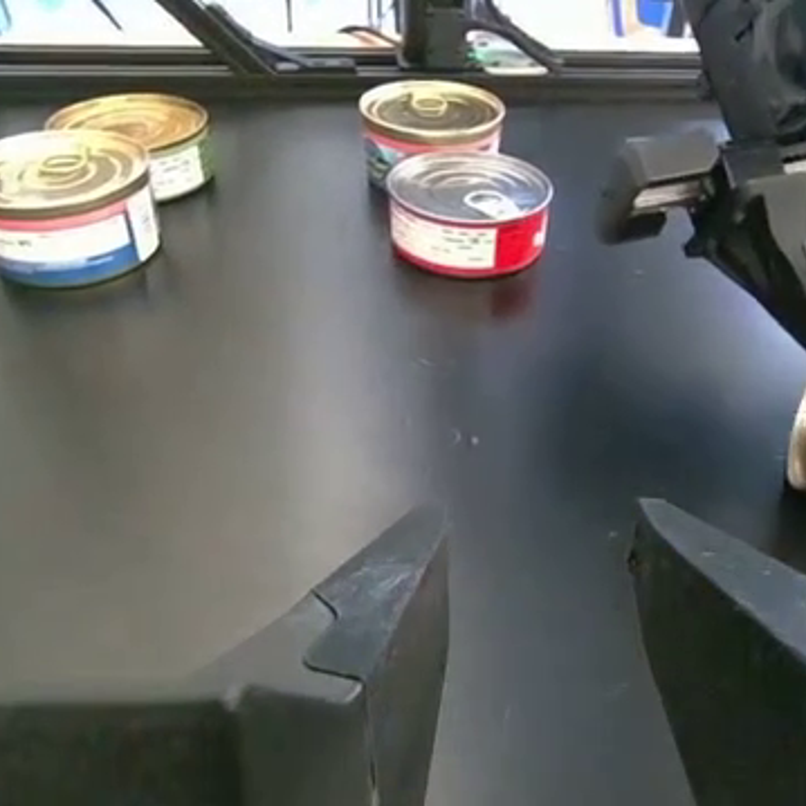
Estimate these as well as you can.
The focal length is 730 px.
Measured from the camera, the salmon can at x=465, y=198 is 371 mm away.
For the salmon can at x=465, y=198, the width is 80 mm.
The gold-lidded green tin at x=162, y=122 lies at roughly 420 mm from the camera.
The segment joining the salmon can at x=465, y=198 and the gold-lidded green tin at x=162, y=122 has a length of 193 mm.
